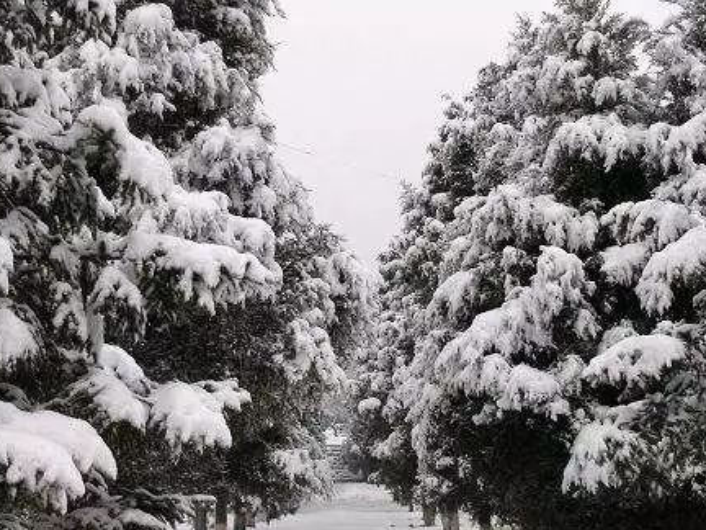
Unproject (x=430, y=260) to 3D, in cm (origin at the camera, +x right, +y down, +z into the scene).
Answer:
(195, -10, 2413)

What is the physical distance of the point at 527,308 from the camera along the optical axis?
48.5 feet

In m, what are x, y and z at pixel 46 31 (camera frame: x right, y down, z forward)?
(-2.45, -1.86, 7.67)

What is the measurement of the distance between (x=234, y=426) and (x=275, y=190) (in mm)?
3806

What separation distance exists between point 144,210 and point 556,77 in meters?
9.30

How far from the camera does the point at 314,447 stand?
89.7 feet

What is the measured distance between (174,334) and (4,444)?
757 centimetres

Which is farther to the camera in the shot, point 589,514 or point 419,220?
point 419,220

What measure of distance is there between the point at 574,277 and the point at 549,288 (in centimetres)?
60

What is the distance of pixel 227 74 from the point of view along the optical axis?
535 inches

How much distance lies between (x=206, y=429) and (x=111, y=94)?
559cm

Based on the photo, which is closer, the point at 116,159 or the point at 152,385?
the point at 116,159

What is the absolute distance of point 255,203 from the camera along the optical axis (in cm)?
1441

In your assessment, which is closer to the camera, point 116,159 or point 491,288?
point 116,159

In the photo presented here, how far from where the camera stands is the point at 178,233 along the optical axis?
10.1 metres

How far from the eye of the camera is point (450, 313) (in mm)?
16548

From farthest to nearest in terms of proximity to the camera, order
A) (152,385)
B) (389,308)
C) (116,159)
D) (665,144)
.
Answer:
(389,308), (665,144), (152,385), (116,159)

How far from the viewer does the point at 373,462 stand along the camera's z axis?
5199 centimetres

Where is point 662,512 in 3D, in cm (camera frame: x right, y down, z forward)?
(442, 354, 1373)

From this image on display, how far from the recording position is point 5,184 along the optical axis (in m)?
7.33

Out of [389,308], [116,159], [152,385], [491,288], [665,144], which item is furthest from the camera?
[389,308]

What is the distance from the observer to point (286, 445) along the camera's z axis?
24.2 m

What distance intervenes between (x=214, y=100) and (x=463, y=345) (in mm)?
5269
